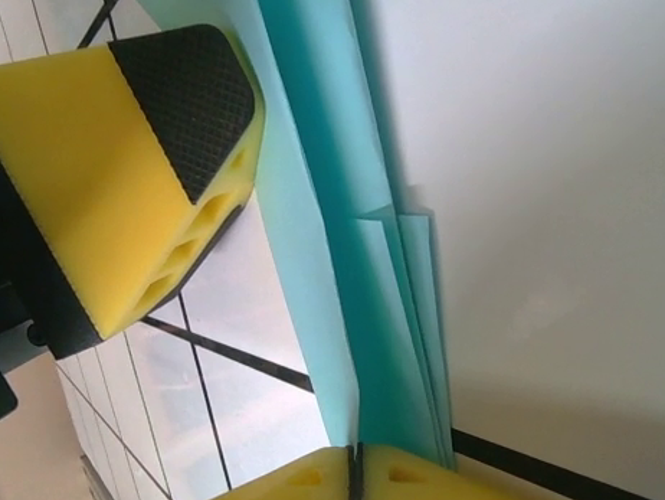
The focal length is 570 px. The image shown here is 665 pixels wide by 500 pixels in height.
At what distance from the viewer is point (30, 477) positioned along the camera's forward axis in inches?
25.18

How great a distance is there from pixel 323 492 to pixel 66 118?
2.97 inches

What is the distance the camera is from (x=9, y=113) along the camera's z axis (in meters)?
0.104

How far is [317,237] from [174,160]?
28 mm

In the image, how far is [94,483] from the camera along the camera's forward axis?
598 millimetres

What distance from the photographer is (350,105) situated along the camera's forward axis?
81 millimetres

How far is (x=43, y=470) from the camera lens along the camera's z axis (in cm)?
64.6

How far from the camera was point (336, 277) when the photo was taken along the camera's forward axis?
91 millimetres

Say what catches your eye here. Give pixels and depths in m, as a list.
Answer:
- folded paper (382, 306): 0.085 m

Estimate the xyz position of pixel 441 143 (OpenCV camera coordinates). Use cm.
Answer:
(1.4, -1.3, 7.2)

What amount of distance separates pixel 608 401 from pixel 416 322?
1.12 inches

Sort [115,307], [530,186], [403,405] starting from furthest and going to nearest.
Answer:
1. [115,307]
2. [403,405]
3. [530,186]

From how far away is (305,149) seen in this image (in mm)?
90

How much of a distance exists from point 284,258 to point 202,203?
18mm

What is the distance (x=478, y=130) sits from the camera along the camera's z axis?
0.067 m

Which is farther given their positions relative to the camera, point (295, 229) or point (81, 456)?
point (81, 456)

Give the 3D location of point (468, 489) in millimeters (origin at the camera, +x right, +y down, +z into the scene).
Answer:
(18, 31, 72)
